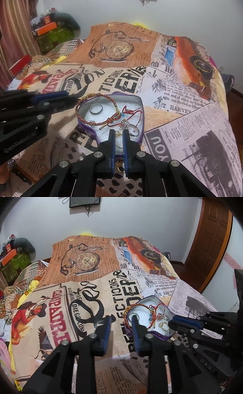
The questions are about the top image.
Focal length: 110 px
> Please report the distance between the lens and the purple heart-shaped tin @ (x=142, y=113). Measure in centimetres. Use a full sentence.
The purple heart-shaped tin @ (x=142, y=113) is at a depth of 15.1 centimetres.
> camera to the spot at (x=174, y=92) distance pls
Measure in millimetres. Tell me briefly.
The depth of the spot at (x=174, y=92) is 214 millimetres.
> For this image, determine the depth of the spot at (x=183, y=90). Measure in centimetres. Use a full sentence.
The estimated depth of the spot at (x=183, y=90) from the camera is 22.6 centimetres.
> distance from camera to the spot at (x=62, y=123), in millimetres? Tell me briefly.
The depth of the spot at (x=62, y=123) is 164 millimetres.
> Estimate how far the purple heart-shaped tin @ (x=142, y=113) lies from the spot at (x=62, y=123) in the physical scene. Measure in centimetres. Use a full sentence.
The direct distance between the spot at (x=62, y=123) and the purple heart-shaped tin @ (x=142, y=113) works out to 13.3 centimetres.
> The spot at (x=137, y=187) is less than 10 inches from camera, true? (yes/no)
Yes
